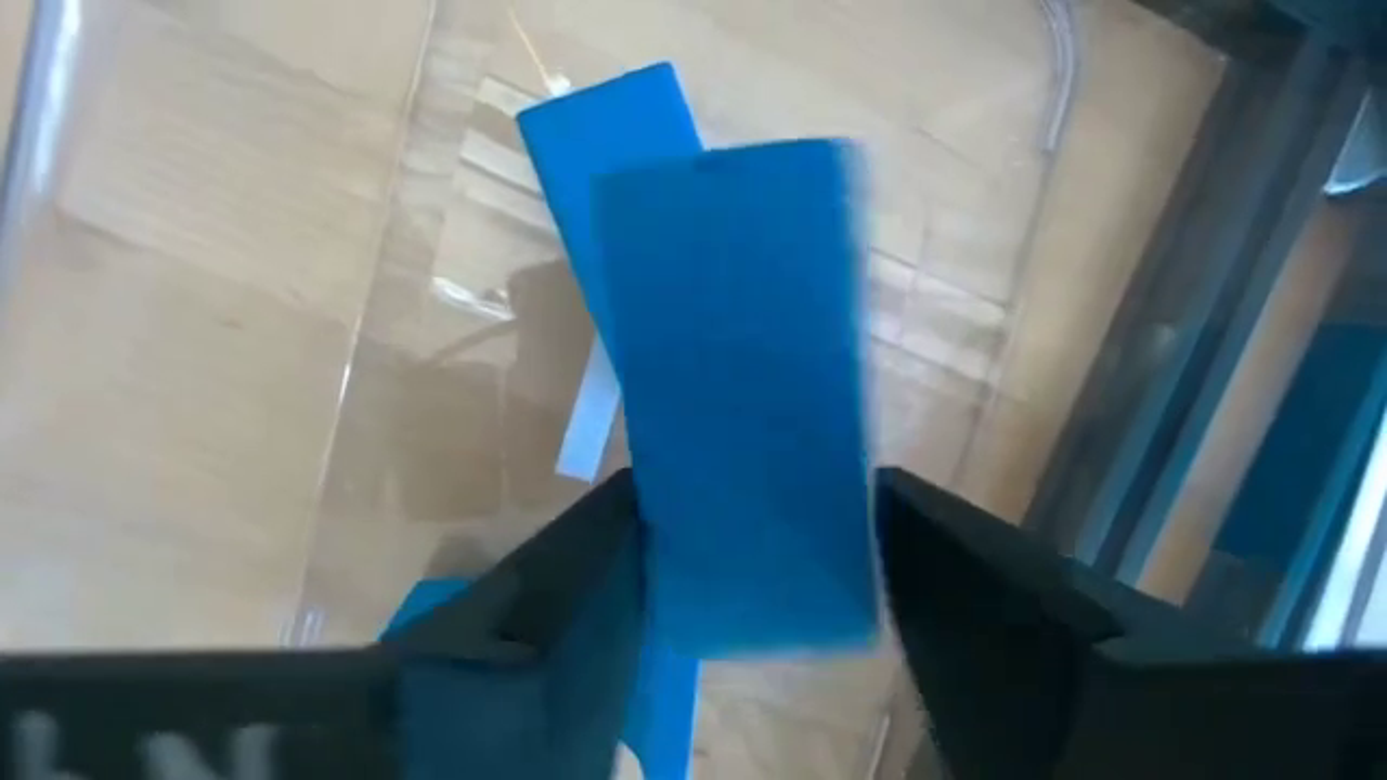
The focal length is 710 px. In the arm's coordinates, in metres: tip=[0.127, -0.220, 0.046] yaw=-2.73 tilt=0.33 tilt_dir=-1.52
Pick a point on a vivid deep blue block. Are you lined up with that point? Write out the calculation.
Vivid deep blue block: at (737, 391)
Spot straight below the gripper: (760, 508)
Error right in the image ≈ -0.008 m
Error up in the image ≈ 0.020 m
Image right, in the arm's axes = (cos(yaw), sin(yaw)) = (cos(-2.73), sin(-2.73)) = (-0.916, -0.400)
Image up, in the arm's axes = (-sin(yaw), cos(yaw)) = (0.400, -0.916)
Move = error right × image right + error up × image up = -0.008 × (-0.916, -0.400) + 0.020 × (0.400, -0.916) = (0.015, -0.015) m
New position = tip + move = (0.127, -0.220) + (0.015, -0.015) = (0.142, -0.235) m
Length of the move = √(0.015² + (-0.015)²) = 0.021 m
Lined up (within 0.02 m)? 0.021 ≥ 0.02, so no
